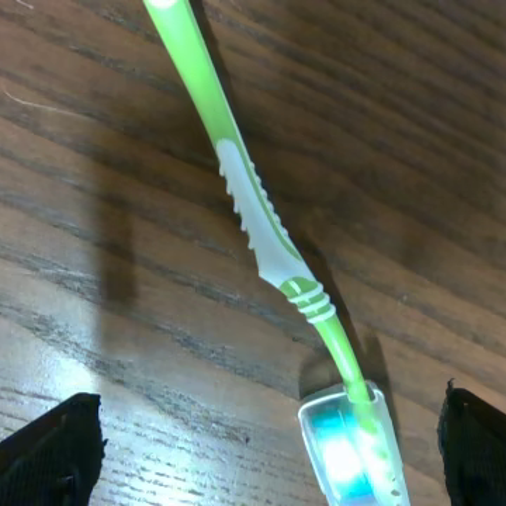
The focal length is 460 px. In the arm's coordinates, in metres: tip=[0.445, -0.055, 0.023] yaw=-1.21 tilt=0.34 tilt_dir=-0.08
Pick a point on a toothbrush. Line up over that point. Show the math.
Toothbrush: pixel (284, 271)
Going straight down, the gripper lands at: (242, 359)
Gap right in the image: about 0.011 m
Gap up in the image: about 0.026 m
Image right, in the arm's axes = (cos(yaw), sin(yaw)) = (cos(-1.21), sin(-1.21)) = (0.353, -0.936)
Image up, in the arm's axes = (-sin(yaw), cos(yaw)) = (0.936, 0.353)
Move = gap right * image right + gap up * image up = 0.011 * (0.353, -0.936) + 0.026 * (0.936, 0.353) = (0.028, -0.001) m
Goal = tip + move = (0.445, -0.055) + (0.028, -0.001) = (0.473, -0.056) m
Distance to move = sqrt(0.028^2 + (-0.001)^2) = 0.028 m
Lined up before the move (within 0.02 m)? 0.028 >= 0.02, so no
